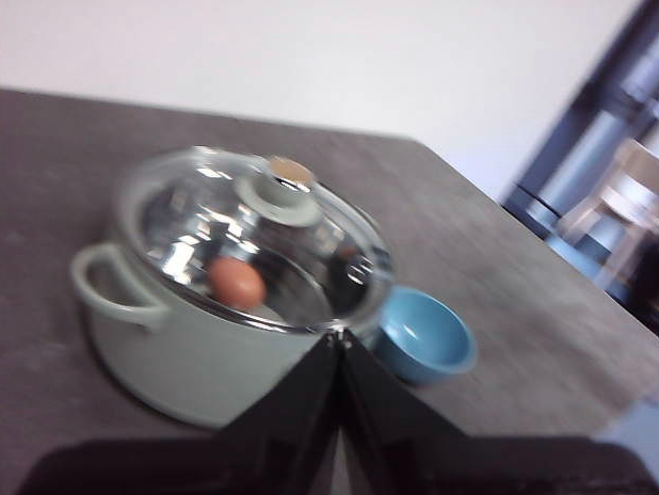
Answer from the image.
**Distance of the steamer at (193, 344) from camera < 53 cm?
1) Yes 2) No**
1) Yes

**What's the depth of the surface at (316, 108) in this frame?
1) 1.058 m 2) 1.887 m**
1) 1.058 m

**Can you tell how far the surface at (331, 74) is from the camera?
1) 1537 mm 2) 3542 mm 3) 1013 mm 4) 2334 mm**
3) 1013 mm

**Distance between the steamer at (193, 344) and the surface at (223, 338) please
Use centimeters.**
2.2 cm

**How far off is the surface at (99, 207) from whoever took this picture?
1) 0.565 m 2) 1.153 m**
1) 0.565 m

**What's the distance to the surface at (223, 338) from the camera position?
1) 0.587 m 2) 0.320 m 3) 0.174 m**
2) 0.320 m

